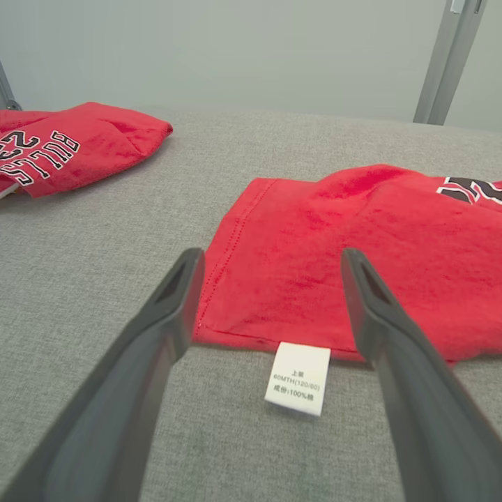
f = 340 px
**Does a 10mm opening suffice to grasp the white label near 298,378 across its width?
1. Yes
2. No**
2.

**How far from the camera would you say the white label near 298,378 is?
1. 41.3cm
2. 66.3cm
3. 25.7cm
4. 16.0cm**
4.

